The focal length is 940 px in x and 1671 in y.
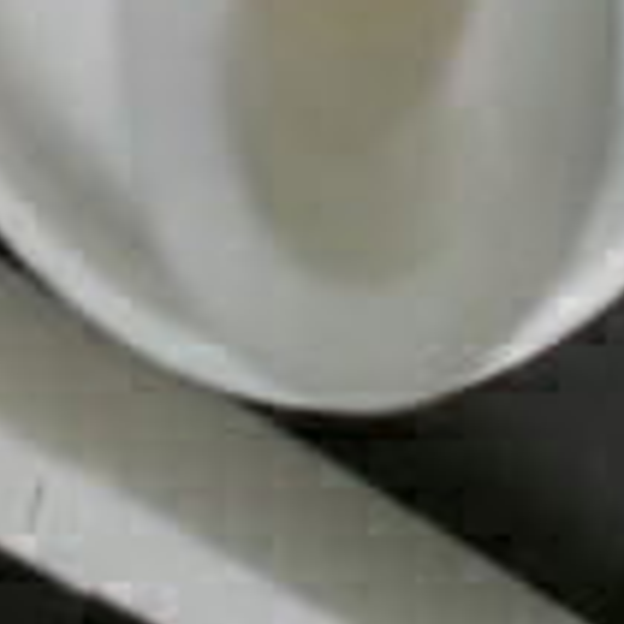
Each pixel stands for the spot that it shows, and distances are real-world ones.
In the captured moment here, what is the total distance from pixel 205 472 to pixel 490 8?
5.70 inches

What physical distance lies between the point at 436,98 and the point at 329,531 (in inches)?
5.64

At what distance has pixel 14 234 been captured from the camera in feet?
0.628

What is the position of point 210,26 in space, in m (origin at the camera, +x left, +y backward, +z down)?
(0.009, -0.078, -0.014)

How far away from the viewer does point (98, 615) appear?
0.859 feet

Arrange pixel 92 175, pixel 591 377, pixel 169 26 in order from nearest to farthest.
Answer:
pixel 169 26 < pixel 92 175 < pixel 591 377

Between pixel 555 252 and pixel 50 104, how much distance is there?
133mm

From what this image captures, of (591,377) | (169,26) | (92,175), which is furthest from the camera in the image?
(591,377)

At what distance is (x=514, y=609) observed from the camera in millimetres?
247

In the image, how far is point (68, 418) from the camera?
0.207 meters

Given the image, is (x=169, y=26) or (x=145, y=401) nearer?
(x=169, y=26)

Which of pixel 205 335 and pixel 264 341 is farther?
pixel 205 335

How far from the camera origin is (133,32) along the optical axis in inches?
3.12

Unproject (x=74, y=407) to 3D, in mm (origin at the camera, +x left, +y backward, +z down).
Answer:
(53, -209, 12)

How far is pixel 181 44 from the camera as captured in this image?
79 millimetres

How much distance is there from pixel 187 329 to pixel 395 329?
118 millimetres

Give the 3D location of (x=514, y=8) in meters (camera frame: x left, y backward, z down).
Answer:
(-0.017, -0.081, -0.015)

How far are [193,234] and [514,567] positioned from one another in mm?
183

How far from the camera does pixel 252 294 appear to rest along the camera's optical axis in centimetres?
8.8

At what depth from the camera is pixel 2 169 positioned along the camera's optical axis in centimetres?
18.9

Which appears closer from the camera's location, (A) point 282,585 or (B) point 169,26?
(B) point 169,26

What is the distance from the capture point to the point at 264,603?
0.217 m

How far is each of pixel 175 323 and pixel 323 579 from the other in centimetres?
5.2
